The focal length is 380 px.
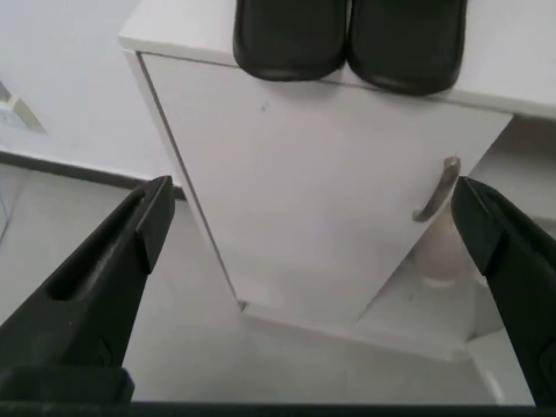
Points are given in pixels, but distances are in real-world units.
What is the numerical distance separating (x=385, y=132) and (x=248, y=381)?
2.694 feet

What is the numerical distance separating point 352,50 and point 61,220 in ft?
3.598

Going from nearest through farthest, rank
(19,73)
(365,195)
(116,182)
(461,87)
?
1. (461,87)
2. (365,195)
3. (19,73)
4. (116,182)

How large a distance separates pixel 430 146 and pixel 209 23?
172mm

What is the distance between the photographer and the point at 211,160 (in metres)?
0.339

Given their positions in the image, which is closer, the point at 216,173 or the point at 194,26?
the point at 194,26

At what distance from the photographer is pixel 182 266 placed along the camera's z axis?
102.1cm

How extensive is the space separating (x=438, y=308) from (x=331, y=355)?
0.941 ft

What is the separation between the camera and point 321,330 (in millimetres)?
948

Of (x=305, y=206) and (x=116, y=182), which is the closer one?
(x=305, y=206)

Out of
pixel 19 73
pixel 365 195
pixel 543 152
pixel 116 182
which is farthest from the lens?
pixel 116 182

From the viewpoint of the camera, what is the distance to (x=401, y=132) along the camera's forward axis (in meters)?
0.262

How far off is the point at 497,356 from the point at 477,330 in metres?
0.097

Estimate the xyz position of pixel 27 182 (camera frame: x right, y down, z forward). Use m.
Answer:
(-0.744, -0.077, 1.126)

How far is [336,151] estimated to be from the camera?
29.4cm

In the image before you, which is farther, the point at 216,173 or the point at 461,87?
the point at 216,173

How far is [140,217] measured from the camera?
0.107 metres

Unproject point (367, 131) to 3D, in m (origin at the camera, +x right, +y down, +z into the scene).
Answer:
(0.064, -0.055, 0.267)

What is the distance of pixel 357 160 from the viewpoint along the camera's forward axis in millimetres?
299

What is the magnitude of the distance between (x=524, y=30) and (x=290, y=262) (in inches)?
15.45

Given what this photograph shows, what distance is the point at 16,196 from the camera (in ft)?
3.653

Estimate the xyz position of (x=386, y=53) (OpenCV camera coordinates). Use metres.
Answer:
(0.060, -0.087, 0.207)

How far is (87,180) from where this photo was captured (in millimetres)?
1106
